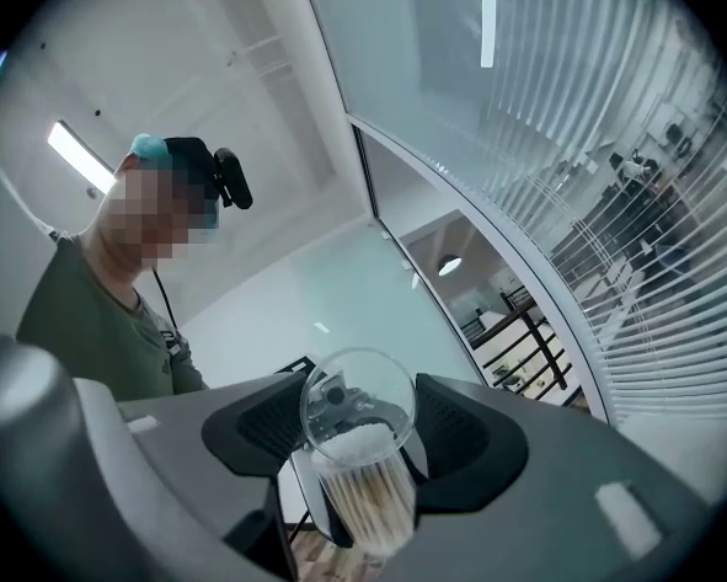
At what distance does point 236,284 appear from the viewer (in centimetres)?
172.6

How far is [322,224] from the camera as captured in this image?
6.796ft

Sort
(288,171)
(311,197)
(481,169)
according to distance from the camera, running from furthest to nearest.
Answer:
(311,197) > (288,171) > (481,169)

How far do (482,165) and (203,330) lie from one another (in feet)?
8.203

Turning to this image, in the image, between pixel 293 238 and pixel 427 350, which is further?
pixel 293 238

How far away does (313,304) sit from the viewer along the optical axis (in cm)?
148.4

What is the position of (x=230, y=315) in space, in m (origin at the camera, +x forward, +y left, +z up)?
(1.614, 1.320, -0.254)

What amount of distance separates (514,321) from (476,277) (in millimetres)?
3647

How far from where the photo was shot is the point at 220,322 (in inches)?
63.37

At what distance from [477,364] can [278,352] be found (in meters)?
1.498

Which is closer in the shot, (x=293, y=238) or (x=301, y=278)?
(x=301, y=278)

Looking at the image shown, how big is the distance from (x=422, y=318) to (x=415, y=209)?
3.563 ft

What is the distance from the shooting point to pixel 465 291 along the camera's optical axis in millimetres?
4749

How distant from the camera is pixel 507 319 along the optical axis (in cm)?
140.0

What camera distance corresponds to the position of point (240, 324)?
5.111 feet

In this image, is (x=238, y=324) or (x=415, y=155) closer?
(x=415, y=155)

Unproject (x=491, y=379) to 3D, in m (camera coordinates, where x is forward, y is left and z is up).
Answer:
(1.069, -0.878, -0.618)

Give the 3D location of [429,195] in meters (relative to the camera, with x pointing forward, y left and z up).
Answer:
(1.649, -0.659, 0.947)

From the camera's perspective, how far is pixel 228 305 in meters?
1.659

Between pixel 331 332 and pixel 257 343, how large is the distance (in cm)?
69.7

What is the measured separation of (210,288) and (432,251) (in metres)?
3.784

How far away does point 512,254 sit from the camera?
1.304 feet

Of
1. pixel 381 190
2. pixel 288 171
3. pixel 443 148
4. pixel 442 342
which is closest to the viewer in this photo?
pixel 443 148
